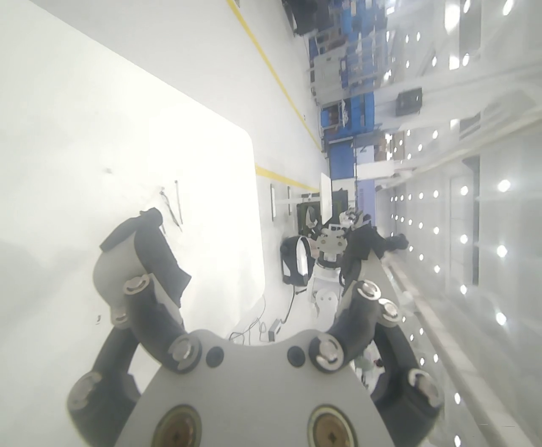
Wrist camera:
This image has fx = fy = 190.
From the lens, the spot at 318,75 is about 14.8 feet away.
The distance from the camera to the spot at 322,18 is 11.1 feet.
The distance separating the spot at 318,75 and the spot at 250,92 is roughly 11.8 feet.
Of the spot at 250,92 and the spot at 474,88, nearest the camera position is the spot at 250,92.
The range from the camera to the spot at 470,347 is 15.1 feet.
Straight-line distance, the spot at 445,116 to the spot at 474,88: 2.3 feet.
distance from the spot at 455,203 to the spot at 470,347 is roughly 12.0 feet
